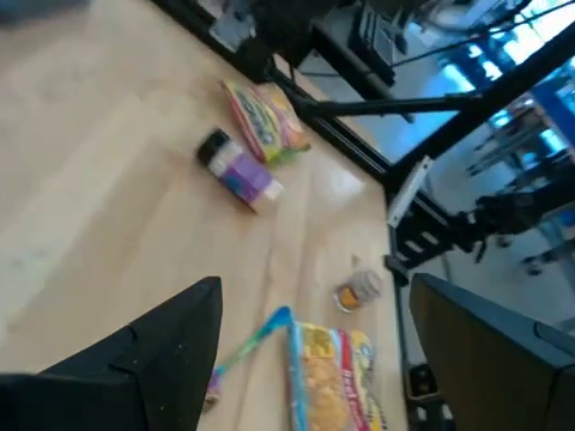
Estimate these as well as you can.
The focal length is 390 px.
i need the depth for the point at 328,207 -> 61.9 cm
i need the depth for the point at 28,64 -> 39.1 cm
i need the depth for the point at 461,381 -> 8.3 cm
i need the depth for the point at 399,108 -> 68.9 cm
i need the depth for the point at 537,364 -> 6.2 cm
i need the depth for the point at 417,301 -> 10.4 cm
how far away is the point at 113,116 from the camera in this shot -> 42.7 cm
